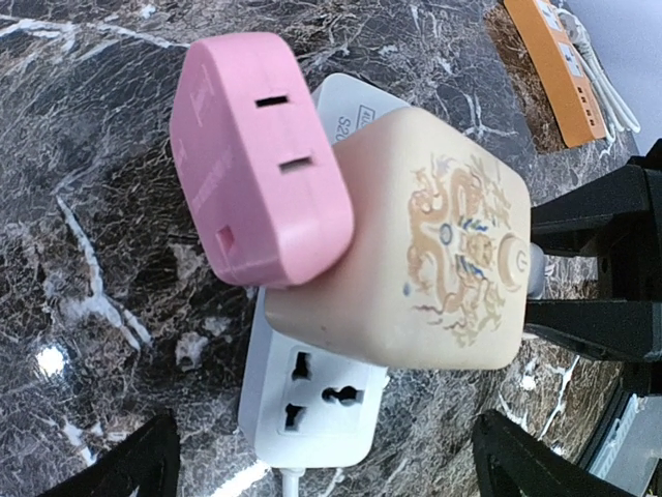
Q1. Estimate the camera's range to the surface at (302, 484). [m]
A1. That's 0.146 m.

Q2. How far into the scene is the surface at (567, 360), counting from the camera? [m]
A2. It's about 0.241 m away.

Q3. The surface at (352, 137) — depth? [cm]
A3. I'd estimate 7.9 cm.

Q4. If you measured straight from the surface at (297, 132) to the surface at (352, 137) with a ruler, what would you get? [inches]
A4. 0.9 in or so.

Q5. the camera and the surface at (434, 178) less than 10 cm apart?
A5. Yes

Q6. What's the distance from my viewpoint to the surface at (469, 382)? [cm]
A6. Approximately 19.1 cm.

